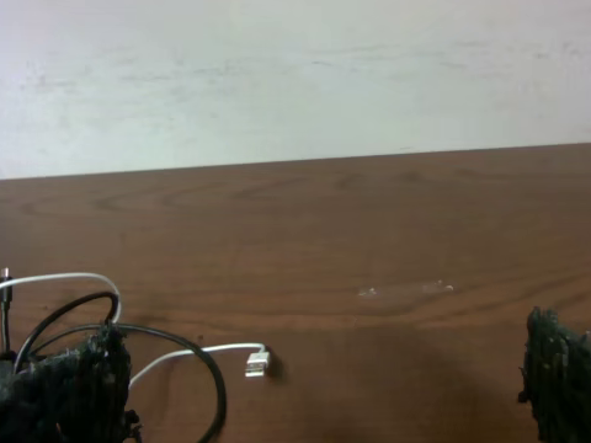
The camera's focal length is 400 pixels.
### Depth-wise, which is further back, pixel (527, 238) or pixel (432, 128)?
Pixel (432, 128).

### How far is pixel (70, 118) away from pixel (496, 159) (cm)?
Roughly 63.4 centimetres.

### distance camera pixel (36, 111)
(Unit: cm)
Roughly 61.1 centimetres.

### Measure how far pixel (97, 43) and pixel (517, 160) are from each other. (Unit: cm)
Roughly 60.6 centimetres.

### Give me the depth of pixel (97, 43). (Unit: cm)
Roughly 55.4 centimetres.

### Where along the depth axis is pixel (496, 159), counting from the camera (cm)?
Roughly 56.1 centimetres.

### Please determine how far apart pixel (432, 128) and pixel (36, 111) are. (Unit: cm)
Roughly 59.2 centimetres.

